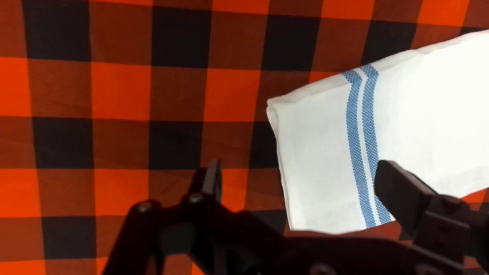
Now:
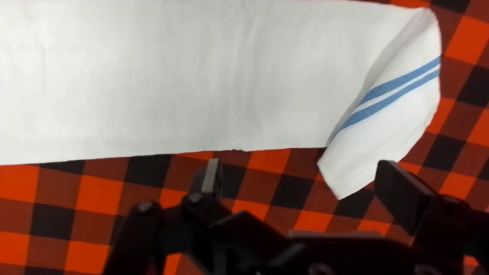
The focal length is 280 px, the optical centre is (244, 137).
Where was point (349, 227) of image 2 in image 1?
hidden
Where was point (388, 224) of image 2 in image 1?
hidden
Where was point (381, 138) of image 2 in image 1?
[441, 143]
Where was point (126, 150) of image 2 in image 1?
hidden
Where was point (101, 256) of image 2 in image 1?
out of view
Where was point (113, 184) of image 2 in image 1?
hidden
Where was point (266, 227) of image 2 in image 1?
on the gripper
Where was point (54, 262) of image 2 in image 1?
out of view
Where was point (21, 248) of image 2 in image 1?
out of view
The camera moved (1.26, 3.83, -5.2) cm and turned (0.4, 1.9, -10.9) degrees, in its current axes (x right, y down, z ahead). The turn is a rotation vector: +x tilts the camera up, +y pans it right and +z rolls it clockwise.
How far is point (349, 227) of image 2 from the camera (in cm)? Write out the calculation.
Match in image 1: hidden, so can't triangulate
Depth by eye ~ 34.5 cm
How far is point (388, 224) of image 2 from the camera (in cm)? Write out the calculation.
Match in image 1: hidden, so can't triangulate
Depth by eye ~ 35.0 cm
